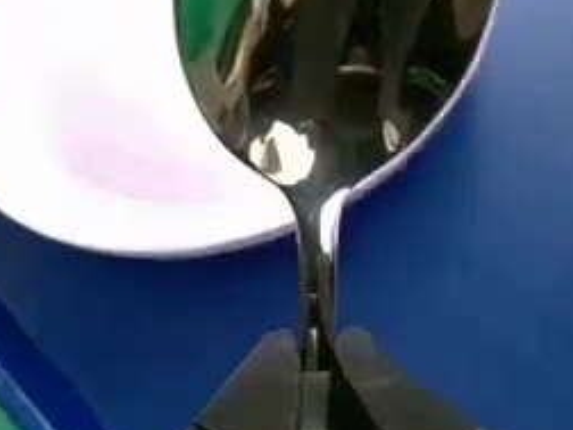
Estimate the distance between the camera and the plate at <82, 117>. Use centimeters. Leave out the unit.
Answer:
33.9
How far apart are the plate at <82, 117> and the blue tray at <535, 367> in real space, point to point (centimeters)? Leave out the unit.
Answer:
22.0
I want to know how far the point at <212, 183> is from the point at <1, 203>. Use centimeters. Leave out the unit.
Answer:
8.5
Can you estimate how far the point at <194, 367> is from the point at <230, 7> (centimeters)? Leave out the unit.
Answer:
19.3
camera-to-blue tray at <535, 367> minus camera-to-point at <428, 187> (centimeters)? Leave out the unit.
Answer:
-4.0
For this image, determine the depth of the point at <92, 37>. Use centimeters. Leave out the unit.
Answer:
36.6
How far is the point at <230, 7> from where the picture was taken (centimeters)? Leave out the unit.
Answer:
10.6
